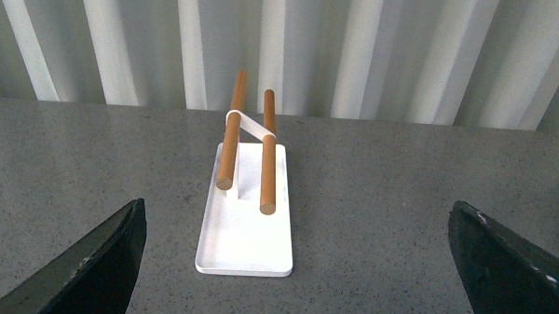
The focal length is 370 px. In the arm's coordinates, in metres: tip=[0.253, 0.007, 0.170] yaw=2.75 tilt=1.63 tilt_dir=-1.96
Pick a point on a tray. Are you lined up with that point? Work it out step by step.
Tray: at (241, 244)
Spot straight below the gripper: below the image
Error right in the image ~ -0.023 m
Error up in the image ~ 0.250 m
Image right, in the arm's axes = (cos(yaw), sin(yaw)) = (cos(2.75), sin(2.75)) = (-0.924, 0.382)
Image up, in the arm's axes = (-sin(yaw), cos(yaw)) = (-0.382, -0.924)
Move = error right * image right + error up * image up = -0.023 * (-0.924, 0.382) + 0.250 * (-0.382, -0.924) = (-0.074, -0.240) m
Target = tip + move = (0.253, 0.007) + (-0.074, -0.240) = (0.179, -0.233) m
Length of the move = sqrt((-0.074)**2 + (-0.240)**2) = 0.251 m
Lined up (within 0.02 m)? 0.251 >= 0.02, so no
